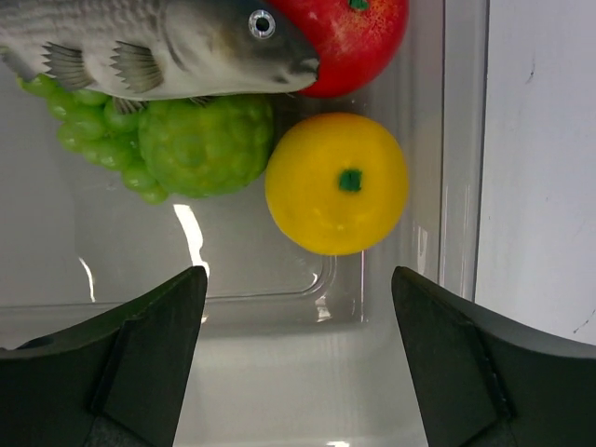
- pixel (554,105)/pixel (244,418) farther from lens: Pixel (244,418).
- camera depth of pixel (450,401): 0.093 m.
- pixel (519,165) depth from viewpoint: 0.246 m.
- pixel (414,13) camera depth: 0.224 m.
